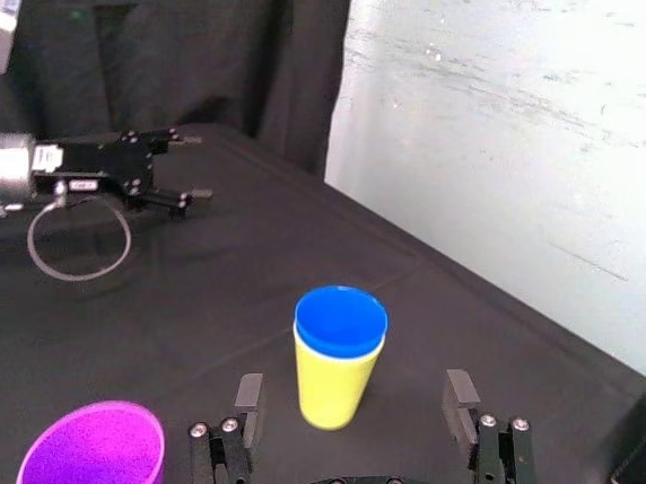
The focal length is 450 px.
Prompt: Camera distance of the point at column 340, row 234? [m]
Response: 0.583 metres

Prompt: What's the camera depth reading for the point at column 291, row 62? [m]
Response: 0.895 metres

Prompt: Depth of the point at column 418, row 47 from the viewer? [m]
Response: 0.837 metres

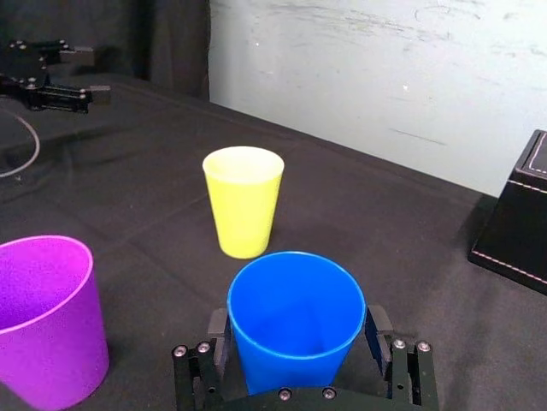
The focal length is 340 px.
Prompt: Camera distance of the point at column 314, row 304? [m]
Response: 0.194 metres

Prompt: What's the camera depth reading for the point at column 496, row 237? [m]
Response: 0.284 metres

Prompt: Depth of the point at column 308, row 301 from the viewer? [m]
Response: 0.196 metres

